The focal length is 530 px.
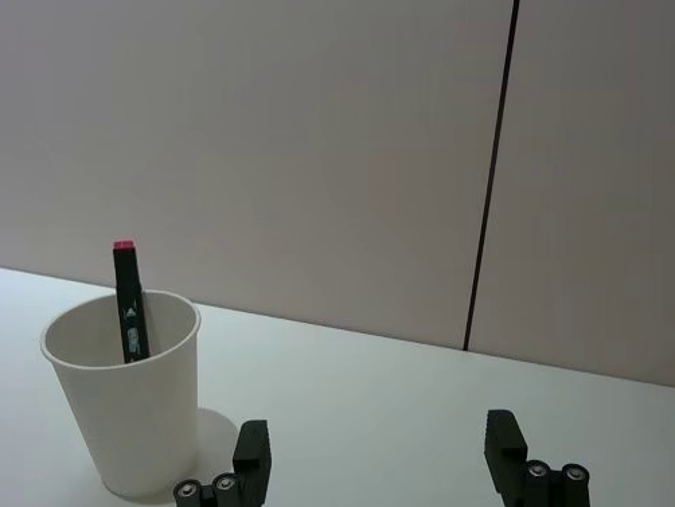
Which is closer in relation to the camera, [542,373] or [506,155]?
[506,155]

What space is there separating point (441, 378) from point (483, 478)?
0.108 meters

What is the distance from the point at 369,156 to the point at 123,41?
0.786 feet

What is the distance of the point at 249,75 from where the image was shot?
45.7 cm

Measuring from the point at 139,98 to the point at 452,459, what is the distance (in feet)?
1.350

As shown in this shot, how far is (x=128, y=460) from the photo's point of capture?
1.070ft

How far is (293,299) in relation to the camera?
536 mm

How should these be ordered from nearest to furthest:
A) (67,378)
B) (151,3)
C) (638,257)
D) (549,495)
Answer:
(549,495) → (67,378) → (638,257) → (151,3)

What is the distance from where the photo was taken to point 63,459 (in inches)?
14.78

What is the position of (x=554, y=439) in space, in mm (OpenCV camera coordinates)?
(167, 143, 392)

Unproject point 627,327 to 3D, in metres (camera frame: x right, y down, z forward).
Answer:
(0.250, 0.064, 0.440)

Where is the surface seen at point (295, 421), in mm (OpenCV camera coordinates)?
(-33, 131, 409)

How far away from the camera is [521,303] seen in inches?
18.24

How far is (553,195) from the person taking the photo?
16.47 inches

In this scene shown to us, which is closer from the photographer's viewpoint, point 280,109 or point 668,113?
point 668,113

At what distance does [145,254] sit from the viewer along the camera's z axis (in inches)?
22.46

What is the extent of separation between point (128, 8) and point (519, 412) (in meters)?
0.471

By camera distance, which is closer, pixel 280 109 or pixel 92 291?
pixel 280 109

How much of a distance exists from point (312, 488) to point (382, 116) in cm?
28.9

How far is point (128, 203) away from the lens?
0.550 meters

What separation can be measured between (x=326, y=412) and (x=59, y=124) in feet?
1.254

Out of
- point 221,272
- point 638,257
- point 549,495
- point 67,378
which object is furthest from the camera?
point 221,272

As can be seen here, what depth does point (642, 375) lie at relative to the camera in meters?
0.454
